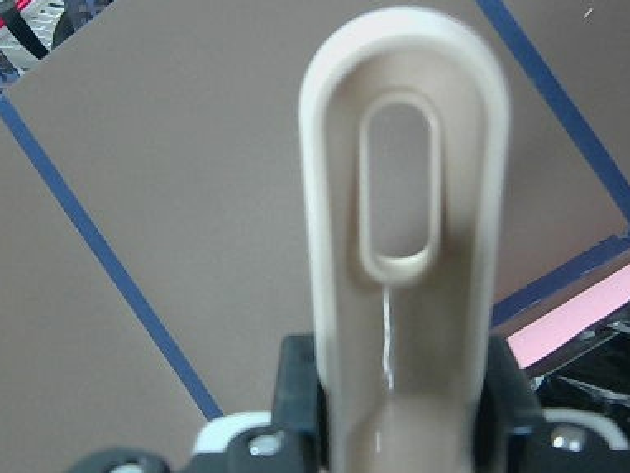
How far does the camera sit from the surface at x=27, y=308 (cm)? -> 43.7
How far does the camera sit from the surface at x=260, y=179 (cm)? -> 39.2
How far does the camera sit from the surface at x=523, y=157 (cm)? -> 36.3
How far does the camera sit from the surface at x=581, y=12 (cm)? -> 34.2
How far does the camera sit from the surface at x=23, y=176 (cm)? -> 42.2
